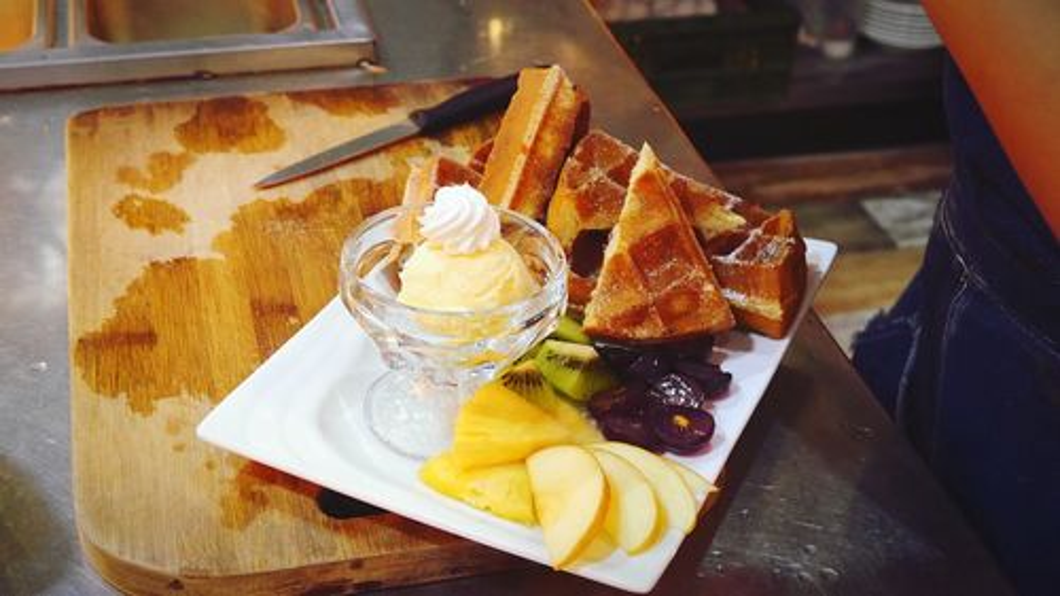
Would you mind estimating how wide the glass dessert bowl is?

The real width of the glass dessert bowl is roughly 4.6 inches.

how far is it the waffle wedge @ (x=654, y=268) to the white square plate @ (x=363, y=469)

In the real scene, the waffle wedge @ (x=654, y=268) and the white square plate @ (x=363, y=469) are separated by 7.0 inches, point to point.

How long do you think the waffle wedge @ (x=654, y=268) is?

Judging from the image, the waffle wedge @ (x=654, y=268) is about 3.7 inches long.

Is it the knife or the glass dessert bowl that's closer to the camera?

Out of the knife and the glass dessert bowl, closest to the camera is the glass dessert bowl.

